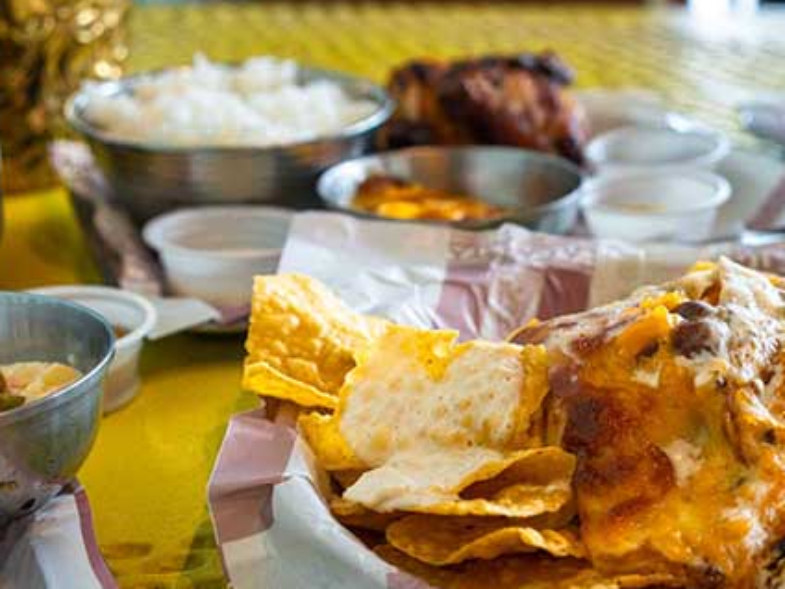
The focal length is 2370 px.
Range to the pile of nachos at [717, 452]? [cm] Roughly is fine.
Approximately 66 centimeters.
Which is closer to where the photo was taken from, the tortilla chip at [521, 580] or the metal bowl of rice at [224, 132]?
That's the tortilla chip.
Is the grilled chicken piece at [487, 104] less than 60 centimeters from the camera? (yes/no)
No.
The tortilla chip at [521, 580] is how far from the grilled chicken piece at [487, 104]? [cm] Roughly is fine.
roughly 38 centimeters
